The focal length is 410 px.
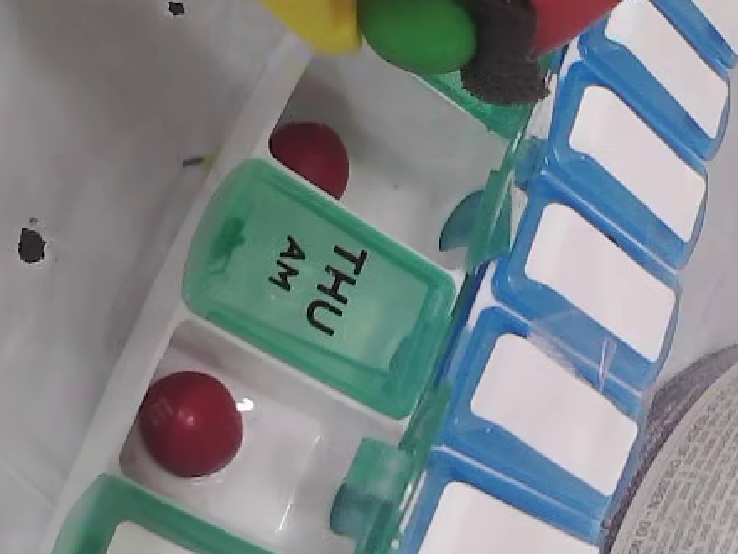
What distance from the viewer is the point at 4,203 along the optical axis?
18.1 cm

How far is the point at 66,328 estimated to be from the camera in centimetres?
18.8

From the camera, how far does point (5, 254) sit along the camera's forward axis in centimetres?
18.3

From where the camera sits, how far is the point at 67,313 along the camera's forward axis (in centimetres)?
18.8

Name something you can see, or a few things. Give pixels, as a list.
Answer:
- green medicine ball (411, 15)
- box (322, 286)

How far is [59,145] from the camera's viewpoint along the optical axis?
0.600 ft
